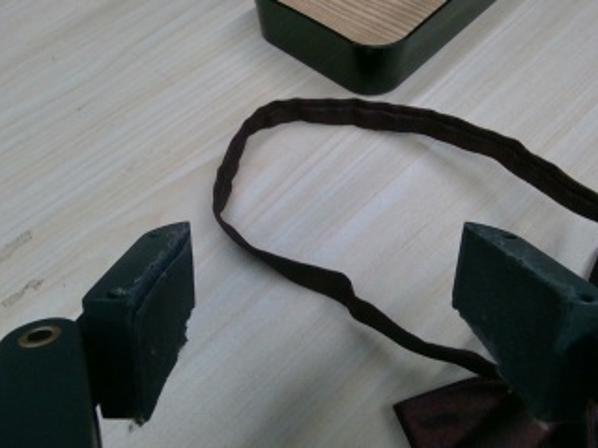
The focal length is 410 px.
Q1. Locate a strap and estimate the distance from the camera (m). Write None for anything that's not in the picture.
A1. (314, 275), 0.161 metres

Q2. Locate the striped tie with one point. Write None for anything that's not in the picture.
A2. None

